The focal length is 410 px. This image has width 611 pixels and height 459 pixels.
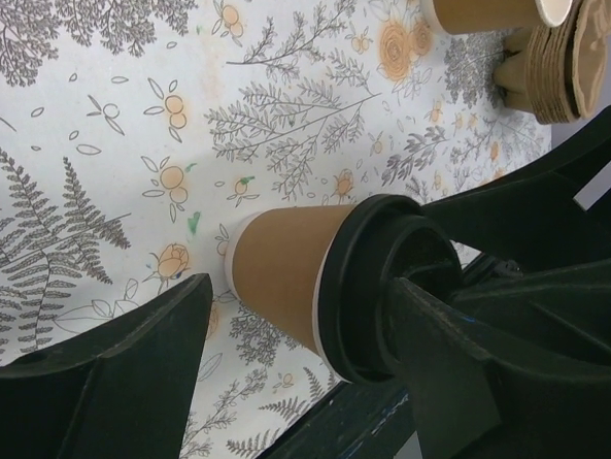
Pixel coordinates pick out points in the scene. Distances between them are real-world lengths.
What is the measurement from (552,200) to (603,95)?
477mm

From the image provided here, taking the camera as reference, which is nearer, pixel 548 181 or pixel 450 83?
pixel 548 181

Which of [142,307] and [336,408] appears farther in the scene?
[336,408]

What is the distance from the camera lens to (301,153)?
0.268 meters

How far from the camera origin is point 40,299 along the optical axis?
0.174 m

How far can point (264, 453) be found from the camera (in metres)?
0.280

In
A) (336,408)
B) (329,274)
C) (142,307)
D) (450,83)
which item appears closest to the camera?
(142,307)

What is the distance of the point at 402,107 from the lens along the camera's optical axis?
1.107ft

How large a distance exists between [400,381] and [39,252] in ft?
1.082

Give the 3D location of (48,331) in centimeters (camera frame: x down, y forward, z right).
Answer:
(4.6, 17.8, -11.5)

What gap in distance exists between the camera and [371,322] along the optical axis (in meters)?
0.155

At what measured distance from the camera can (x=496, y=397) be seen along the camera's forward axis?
0.069m

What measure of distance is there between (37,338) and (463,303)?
7.37 inches

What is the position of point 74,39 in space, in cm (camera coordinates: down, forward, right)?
(-8.1, 17.2, -9.9)

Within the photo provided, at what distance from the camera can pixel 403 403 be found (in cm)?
39.3

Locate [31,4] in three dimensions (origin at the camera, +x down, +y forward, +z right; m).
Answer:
(-0.090, 0.161, -0.110)

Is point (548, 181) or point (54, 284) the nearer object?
point (54, 284)

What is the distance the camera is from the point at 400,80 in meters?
0.331

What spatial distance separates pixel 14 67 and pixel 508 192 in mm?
240

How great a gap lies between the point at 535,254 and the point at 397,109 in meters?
0.158

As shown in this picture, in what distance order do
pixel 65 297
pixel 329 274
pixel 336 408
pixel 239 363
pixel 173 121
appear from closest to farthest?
1. pixel 329 274
2. pixel 65 297
3. pixel 173 121
4. pixel 239 363
5. pixel 336 408

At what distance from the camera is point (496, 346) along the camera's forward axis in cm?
8.3
